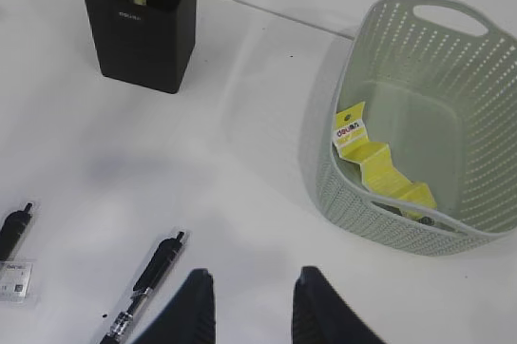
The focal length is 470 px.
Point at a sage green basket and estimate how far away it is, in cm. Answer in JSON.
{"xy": [510, 97], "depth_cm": 41.4}
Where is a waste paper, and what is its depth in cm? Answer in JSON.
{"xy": [378, 161], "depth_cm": 42.3}
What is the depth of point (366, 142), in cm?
44.0
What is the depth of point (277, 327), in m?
0.358
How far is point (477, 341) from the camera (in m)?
0.372
